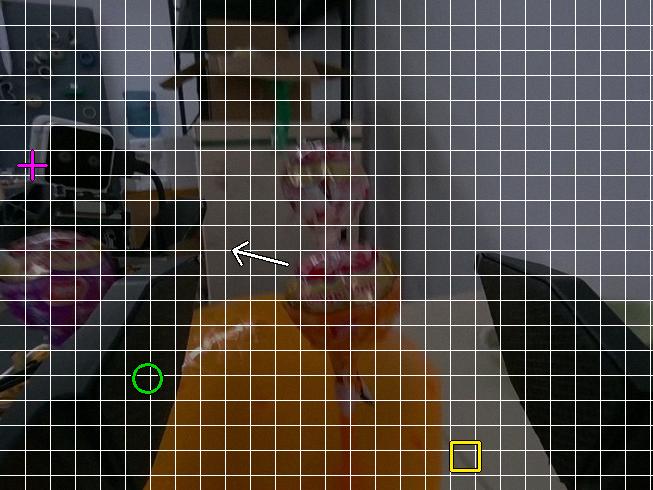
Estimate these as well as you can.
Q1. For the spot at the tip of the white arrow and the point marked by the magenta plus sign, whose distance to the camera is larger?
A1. The spot at the tip of the white arrow.

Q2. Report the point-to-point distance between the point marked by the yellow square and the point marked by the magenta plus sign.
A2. 16.7 in.

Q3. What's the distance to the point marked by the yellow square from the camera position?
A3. 14.9 in.

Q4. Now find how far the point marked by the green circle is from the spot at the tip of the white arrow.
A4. 36.2 in.

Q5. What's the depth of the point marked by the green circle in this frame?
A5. 2.8 in.

